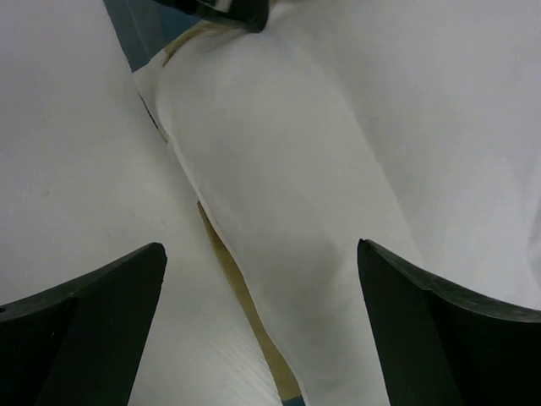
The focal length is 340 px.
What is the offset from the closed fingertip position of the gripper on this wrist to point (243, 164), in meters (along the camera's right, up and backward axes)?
(-0.011, 0.043, -0.048)

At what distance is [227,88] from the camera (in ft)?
0.652

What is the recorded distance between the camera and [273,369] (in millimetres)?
266

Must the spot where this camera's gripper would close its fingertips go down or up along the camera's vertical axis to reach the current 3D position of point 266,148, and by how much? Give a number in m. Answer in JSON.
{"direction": "up", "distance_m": 0.053}

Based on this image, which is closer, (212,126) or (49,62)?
(212,126)

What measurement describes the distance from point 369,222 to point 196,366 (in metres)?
0.189

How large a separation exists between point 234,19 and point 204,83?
0.046 m

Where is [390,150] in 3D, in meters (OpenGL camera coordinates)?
(0.070, 0.033, -0.196)

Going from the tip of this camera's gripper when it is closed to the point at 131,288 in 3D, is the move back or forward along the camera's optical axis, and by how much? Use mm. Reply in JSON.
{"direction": "back", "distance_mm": 35}

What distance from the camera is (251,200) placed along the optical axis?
0.648 ft

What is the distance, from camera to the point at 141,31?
0.298m

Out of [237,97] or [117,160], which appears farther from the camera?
[117,160]

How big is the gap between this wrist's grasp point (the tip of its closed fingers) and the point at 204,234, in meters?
0.141

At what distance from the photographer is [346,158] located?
19.7cm

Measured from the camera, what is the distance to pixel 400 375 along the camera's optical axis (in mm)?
101

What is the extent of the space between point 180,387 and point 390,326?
9.02 inches

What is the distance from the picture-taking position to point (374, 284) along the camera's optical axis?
0.413ft

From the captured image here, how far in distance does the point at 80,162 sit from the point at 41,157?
39 millimetres

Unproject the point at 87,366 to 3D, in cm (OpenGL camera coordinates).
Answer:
(-4.9, -4.3, -8.8)

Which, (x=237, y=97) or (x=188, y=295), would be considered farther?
(x=188, y=295)

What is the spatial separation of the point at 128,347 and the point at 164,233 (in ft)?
0.585

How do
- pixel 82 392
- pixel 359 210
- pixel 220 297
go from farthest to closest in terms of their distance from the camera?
1. pixel 220 297
2. pixel 359 210
3. pixel 82 392

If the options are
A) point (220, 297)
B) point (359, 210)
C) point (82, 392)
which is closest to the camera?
point (82, 392)

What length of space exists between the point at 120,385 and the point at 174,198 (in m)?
0.192

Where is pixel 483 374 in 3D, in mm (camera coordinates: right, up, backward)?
(39, -31, -61)

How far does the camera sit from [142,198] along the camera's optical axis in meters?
0.287

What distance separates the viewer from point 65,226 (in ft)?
0.961
